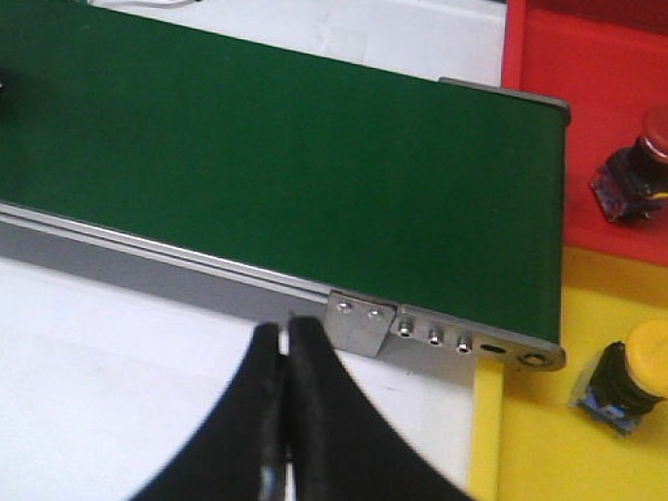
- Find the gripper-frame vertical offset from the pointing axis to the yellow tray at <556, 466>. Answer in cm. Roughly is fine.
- down by 18 cm
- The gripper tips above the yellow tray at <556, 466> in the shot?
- yes
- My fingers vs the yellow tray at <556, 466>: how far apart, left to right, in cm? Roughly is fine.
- right by 14 cm
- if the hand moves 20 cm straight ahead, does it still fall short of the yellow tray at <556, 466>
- no
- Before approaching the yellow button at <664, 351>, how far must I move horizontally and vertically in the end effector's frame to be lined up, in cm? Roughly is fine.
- right by 17 cm, down by 10 cm
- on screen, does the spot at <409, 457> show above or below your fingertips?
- below
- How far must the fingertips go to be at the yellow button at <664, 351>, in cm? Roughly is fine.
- 25 cm
